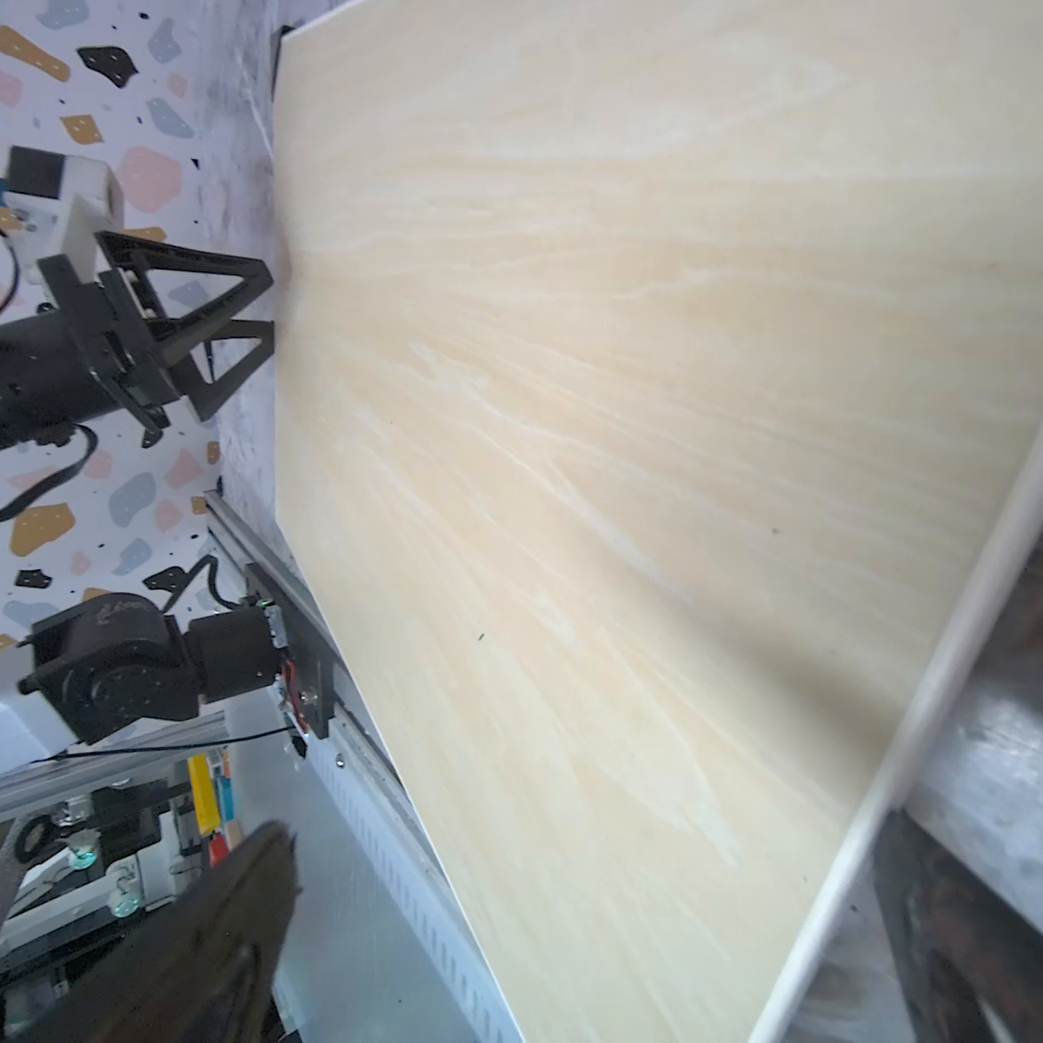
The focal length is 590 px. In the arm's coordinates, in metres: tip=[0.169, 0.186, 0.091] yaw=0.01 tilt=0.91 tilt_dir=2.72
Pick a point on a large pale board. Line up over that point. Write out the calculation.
Large pale board: pixel (721, 266)
Going straight down, the gripper lands at: (764, 747)
Offset right in the image ≈ -0.015 m
Offset up in the image ≈ 0.096 m
Image right, in the arm's axes = (cos(yaw), sin(yaw)) = (cos(0.01), sin(0.01)) = (1.000, 0.010)
Image up, in the arm's axes = (-sin(yaw), cos(yaw)) = (-0.010, 1.000)
Move = offset right × image right + offset up × image up = -0.015 × (1.000, 0.010) + 0.096 × (-0.010, 1.000) = (-0.016, 0.096) m
New position = tip + move = (0.169, 0.186) + (-0.016, 0.096) = (0.153, 0.282) m
Distance to move = √((-0.016)² + 0.096²) = 0.097 m
Already lined up (within 0.02 m)? 0.097 ≥ 0.02, so no
